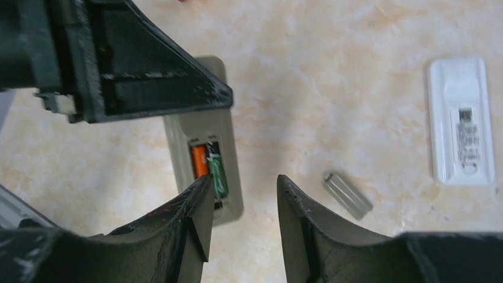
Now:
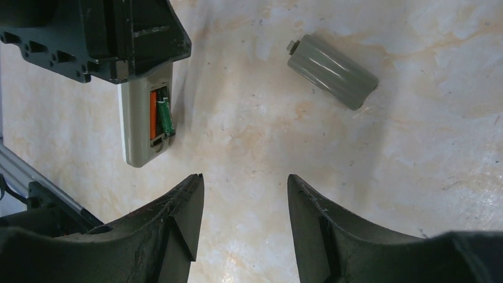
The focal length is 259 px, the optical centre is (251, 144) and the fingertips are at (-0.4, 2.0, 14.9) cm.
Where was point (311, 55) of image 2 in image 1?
[338, 183]
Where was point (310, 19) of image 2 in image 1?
[338, 162]
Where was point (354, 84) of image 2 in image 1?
[360, 205]
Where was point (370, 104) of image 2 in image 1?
[367, 218]
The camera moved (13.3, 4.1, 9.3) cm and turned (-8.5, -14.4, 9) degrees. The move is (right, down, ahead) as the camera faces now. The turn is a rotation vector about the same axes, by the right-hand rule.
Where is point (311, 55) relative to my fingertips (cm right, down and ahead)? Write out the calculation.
Match in image 1: (338, 183)
Lens distortion: small
With the camera's turn undone = (338, 183) rotated by (8.5, 14.4, -9) degrees = (421, 125)
Parallax in x = 421 − 311 = 110 px
Pixels from centre = 421 − 251 = 170 px
Depth = (focal length × move right − pixels from centre × move ahead) ÷ parallax = (259 × 13.3 − 170 × 9.3) ÷ 110 = (3444.7 − 1581) ÷ 110 = 1863.7 ÷ 110 = 16.9 cm
Right of the camera = (x − centre x) × depth ÷ focal length = (311 − 251) × 16.9 ÷ 259 = 3.9 cm
Down from the camera = (y − centre y) × depth ÷ focal length = (55 − 144) × 16.9 ÷ 259 = -5.8 cm
Offset = (right, down, depth) − fingertips = (3.9, -5.8, 16.9) − (-0.4, 2.0, 14.9) = (4.3, -7.8, 2.0) cm
Would the fingertips close on that exact spot? no
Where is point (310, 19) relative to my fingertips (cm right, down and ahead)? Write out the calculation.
Match in image 1: (338, 162)
Lens distortion: small
With the camera's turn undone = (338, 162) rotated by (8.5, 14.4, -9) degrees = (418, 102)
Parallax in x = 418 − 310 = 108 px
Pixels from centre = 418 − 251 = 167 px
Depth = (focal length × move right − pixels from centre × move ahead) ÷ parallax = (259 × 13.3 − 167 × 9.3) ÷ 108 = (3444.7 − 1553.1) ÷ 108 = 1891.6 ÷ 108 = 17.5 cm
Right of the camera = (x − centre x) × depth ÷ focal length = (310 − 251) × 17.5 ÷ 259 = 4.0 cm
Down from the camera = (y − centre y) × depth ÷ focal length = (19 − 144) × 17.5 ÷ 259 = -8.4 cm
Offset = (right, down, depth) − fingertips = (4.0, -8.4, 17.5) − (-0.4, 2.0, 14.9) = (4.4, -10.4, 2.6) cm
Would the fingertips close on that exact spot? no
